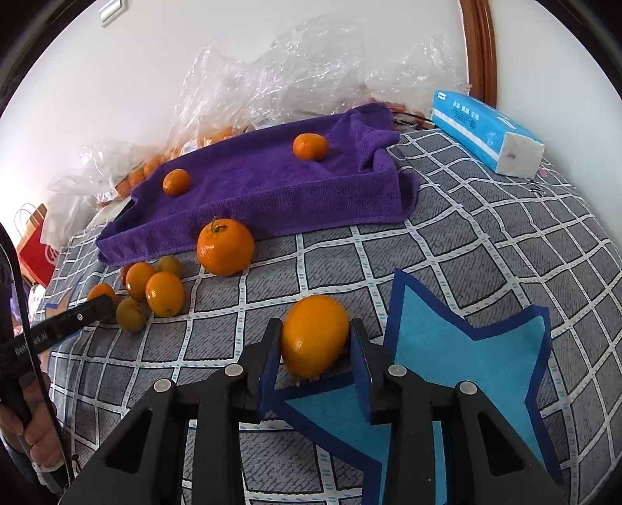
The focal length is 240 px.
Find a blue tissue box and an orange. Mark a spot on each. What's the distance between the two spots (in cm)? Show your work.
Blue tissue box: at (504, 146), depth ~ 16.3 cm
Orange: at (316, 326), depth ~ 10.1 cm
Gap in the image plane ~ 24.0 cm
Depth gap = 16.3 - 10.1 = 6.2 cm
Straight-line distance = sqrt(gap in the image plane**2 + depth gap**2) = sqrt(24.0**2 + 6.2**2) = 24.8 cm
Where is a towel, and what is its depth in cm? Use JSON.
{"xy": [251, 179], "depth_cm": 25.7}
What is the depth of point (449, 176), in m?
0.20
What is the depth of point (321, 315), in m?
0.10
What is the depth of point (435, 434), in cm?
7.7
